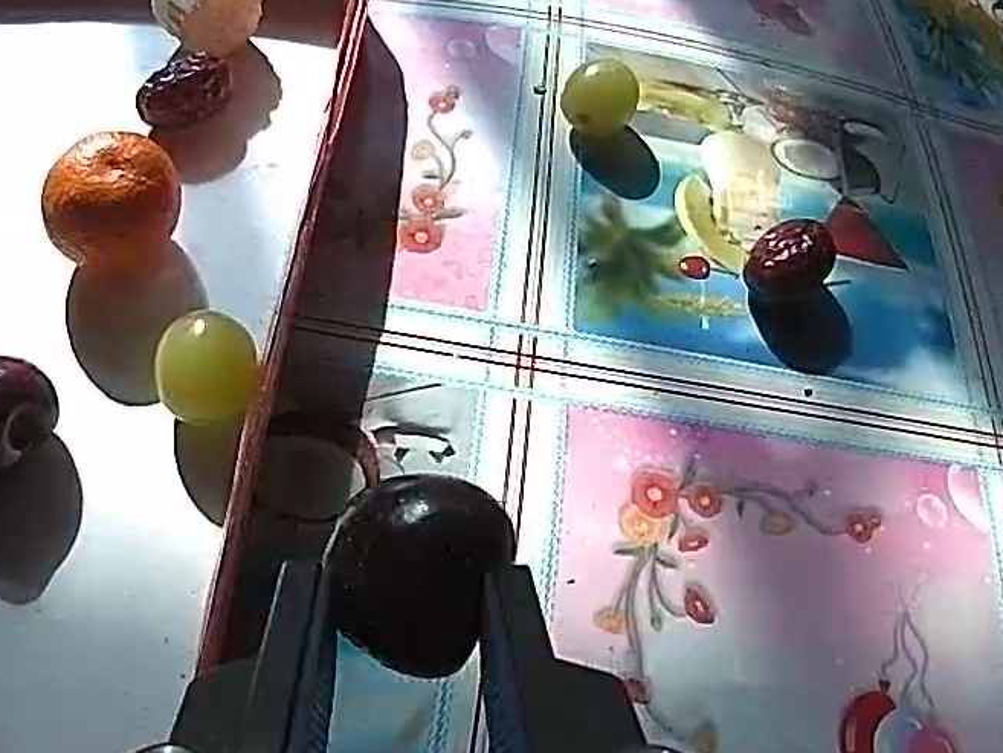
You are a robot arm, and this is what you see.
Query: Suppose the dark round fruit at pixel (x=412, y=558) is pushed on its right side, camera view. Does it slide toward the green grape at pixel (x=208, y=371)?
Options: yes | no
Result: yes
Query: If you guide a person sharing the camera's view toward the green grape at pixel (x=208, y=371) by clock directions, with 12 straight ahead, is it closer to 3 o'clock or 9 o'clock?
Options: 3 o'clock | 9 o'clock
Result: 9 o'clock
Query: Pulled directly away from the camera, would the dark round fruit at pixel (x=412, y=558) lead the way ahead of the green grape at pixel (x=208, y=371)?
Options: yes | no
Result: no
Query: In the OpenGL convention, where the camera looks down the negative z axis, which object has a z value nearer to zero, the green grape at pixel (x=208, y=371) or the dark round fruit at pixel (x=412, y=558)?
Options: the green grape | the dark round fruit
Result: the dark round fruit
